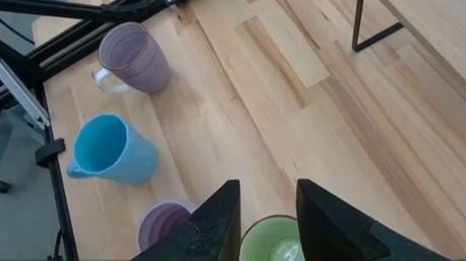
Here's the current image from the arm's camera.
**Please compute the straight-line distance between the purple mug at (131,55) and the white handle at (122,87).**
Roughly 2.5 inches.

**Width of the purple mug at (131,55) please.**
Approximately 3.8 inches.

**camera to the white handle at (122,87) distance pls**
Approximately 21.8 inches.

